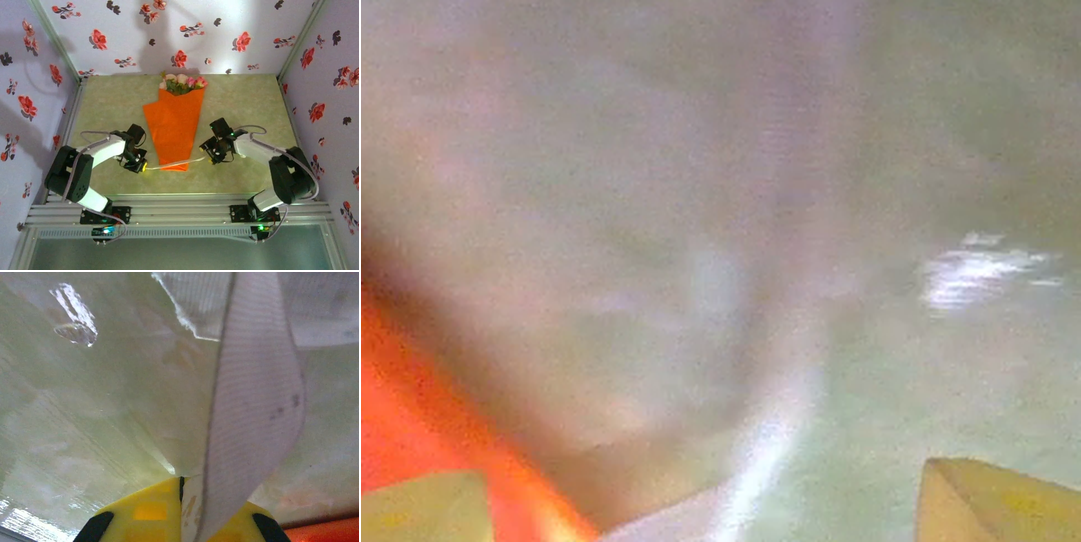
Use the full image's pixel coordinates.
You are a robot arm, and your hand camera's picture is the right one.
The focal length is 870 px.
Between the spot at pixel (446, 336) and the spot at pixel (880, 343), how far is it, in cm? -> 8.3 centimetres
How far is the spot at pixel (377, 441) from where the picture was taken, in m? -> 0.169 metres
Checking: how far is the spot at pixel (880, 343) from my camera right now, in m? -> 0.121 metres
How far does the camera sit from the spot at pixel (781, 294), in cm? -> 12.2 centimetres
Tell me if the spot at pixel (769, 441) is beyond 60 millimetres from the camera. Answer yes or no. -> yes
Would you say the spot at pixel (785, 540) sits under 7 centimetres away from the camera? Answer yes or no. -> no
